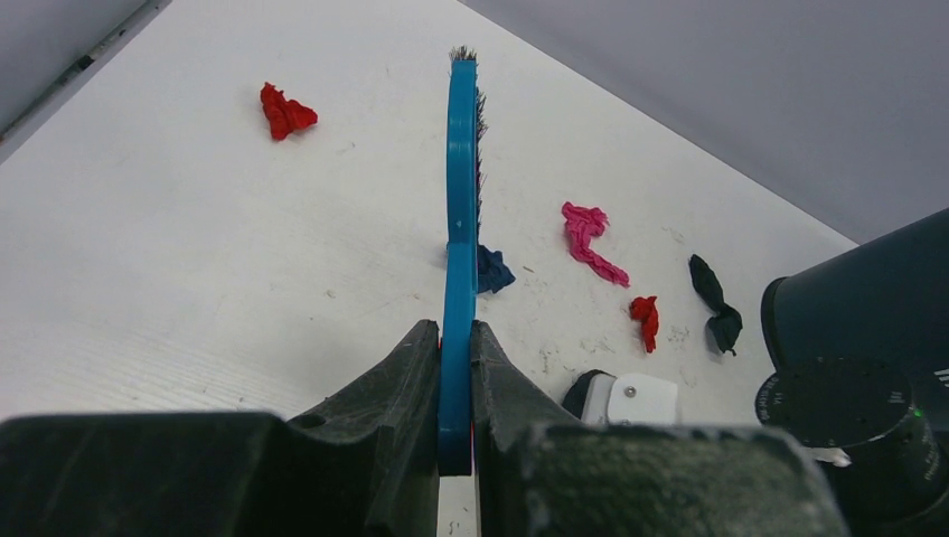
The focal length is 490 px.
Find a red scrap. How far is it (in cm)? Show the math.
Position in the image: (288, 114)
Opposite edges: (275, 86), (297, 130)
Apparent size = √((297 − 275)² + (130 − 86)²) = 49 px
Actual size ≈ 4.3 cm
Distance from the camera = focal length × actual size / apparent size = 490 × 4.3 / 49 = 43.0 cm
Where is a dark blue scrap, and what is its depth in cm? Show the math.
Position in the image: (496, 276)
Opposite edges: (495, 252), (497, 293)
Apparent size = √((497 − 495)² + (293 − 252)²) = 41 px
Actual size ≈ 3.6 cm
Distance from the camera = focal length × actual size / apparent size = 490 × 3.6 / 41 = 43.0 cm
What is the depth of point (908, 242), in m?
0.50
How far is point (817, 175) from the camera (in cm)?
76.6
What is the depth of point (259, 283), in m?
0.35
